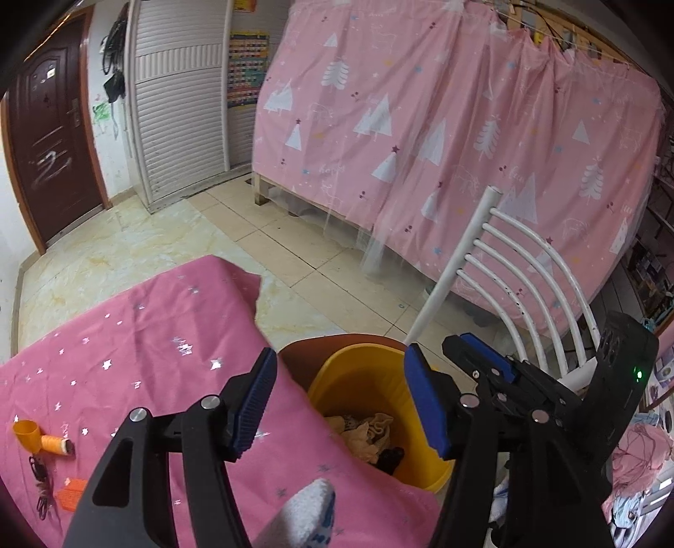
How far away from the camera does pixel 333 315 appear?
118.6 centimetres

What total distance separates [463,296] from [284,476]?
106.7 centimetres

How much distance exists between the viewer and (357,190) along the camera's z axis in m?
1.170

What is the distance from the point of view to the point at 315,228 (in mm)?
1594

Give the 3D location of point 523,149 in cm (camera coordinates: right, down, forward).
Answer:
(71.2, -52.8, 69.8)

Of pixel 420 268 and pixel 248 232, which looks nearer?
pixel 420 268

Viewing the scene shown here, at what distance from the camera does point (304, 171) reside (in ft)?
4.275

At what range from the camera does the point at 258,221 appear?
1.595 metres

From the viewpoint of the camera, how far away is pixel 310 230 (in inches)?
62.43

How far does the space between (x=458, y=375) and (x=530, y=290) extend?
2.801 ft

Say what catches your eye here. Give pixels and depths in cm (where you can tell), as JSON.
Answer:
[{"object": "pink curtain", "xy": [463, 126], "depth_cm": 77.8}, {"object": "yellow trash bin", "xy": [362, 375], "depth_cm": 41.3}, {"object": "pink-clothed table", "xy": [139, 350], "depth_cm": 19.4}, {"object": "dark door", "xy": [46, 139]}]

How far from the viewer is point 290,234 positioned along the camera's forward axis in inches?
60.61

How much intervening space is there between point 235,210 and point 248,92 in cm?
105.7

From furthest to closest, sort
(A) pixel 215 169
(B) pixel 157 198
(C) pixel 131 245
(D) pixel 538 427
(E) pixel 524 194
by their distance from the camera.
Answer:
1. (A) pixel 215 169
2. (B) pixel 157 198
3. (C) pixel 131 245
4. (E) pixel 524 194
5. (D) pixel 538 427

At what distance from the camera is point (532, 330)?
32.6cm

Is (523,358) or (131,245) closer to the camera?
(523,358)

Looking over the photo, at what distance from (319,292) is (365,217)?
1.409 feet

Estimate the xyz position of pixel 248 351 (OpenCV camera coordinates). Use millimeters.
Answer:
(-81, 58, 219)
